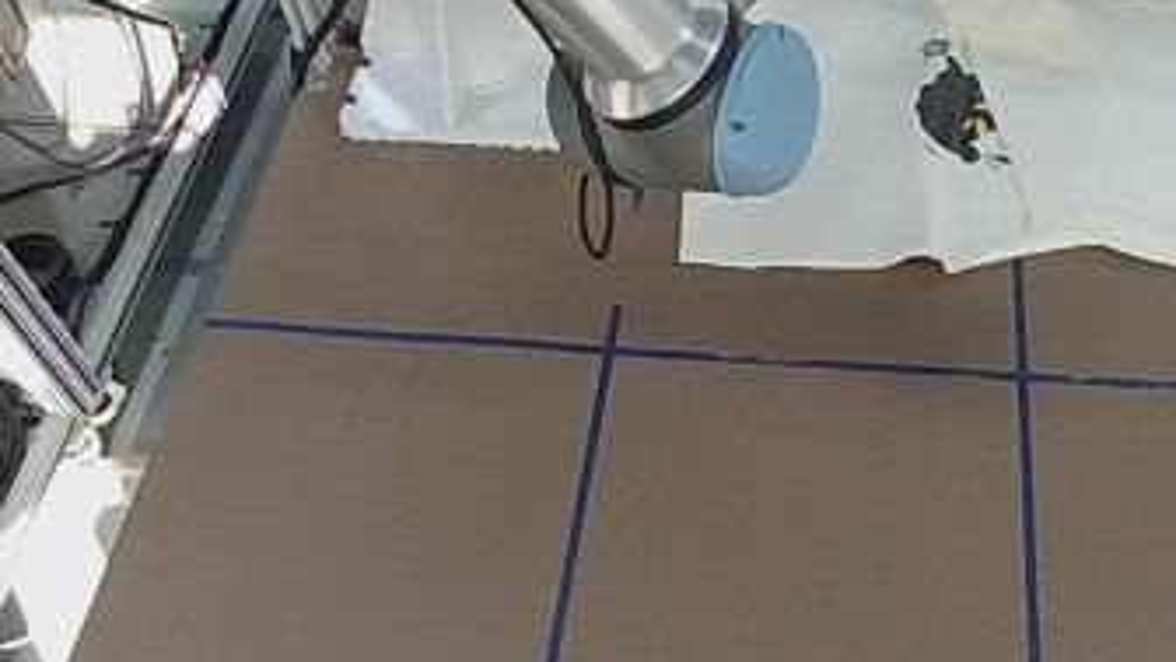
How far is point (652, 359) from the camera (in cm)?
124.8
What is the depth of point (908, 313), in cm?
127.8
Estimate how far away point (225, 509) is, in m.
1.149
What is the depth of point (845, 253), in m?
1.314
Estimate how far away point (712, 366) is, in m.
1.241
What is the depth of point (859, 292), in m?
1.299
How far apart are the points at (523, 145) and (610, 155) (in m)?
0.506
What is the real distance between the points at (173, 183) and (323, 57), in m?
1.090
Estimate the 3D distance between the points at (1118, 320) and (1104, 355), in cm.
4.6
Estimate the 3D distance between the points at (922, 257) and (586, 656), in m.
0.522
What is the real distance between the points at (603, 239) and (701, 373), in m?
0.215
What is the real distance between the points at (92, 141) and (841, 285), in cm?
177.9
